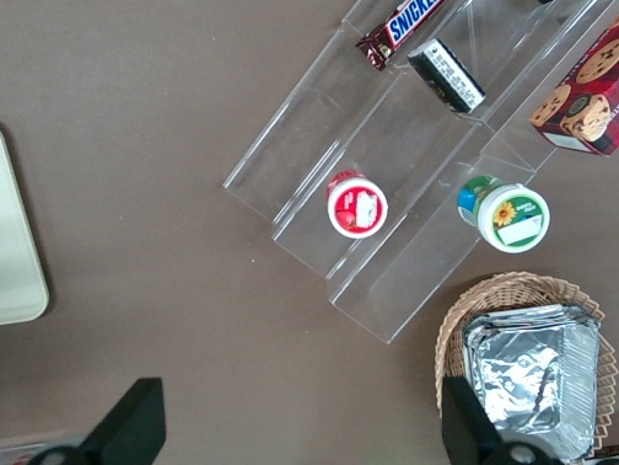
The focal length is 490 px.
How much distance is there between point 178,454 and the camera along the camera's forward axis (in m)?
0.695

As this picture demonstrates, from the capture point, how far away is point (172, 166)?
1.947 ft

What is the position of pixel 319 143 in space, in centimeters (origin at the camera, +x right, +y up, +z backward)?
(1.3, 10.7, -58.4)

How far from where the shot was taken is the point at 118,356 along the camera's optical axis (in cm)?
66.3

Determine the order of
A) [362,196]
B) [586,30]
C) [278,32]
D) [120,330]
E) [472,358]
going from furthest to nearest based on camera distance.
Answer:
[120,330] > [472,358] > [278,32] > [586,30] > [362,196]

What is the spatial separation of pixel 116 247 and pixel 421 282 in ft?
1.232

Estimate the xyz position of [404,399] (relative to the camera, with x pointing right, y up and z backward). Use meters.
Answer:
(0.132, -0.229, -0.676)

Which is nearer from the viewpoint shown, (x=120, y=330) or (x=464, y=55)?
(x=464, y=55)

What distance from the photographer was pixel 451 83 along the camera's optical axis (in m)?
0.409

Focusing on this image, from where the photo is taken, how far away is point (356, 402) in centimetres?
67.7

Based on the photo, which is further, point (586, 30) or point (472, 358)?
point (472, 358)

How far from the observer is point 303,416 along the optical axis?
0.682 metres

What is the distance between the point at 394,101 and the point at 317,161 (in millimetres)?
117

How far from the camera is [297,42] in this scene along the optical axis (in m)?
0.554

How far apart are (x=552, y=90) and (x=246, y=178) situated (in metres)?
0.347

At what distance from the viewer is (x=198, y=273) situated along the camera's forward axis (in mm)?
631

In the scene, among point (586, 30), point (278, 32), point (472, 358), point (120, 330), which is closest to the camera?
point (586, 30)

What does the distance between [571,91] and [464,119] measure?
180 mm

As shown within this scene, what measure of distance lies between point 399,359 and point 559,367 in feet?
0.658

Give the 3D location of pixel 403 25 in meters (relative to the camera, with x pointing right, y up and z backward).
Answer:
(0.092, 0.204, -0.468)

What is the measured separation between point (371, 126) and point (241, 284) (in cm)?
25.9

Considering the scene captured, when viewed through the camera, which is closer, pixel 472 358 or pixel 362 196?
pixel 362 196

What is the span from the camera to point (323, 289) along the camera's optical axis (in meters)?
0.637
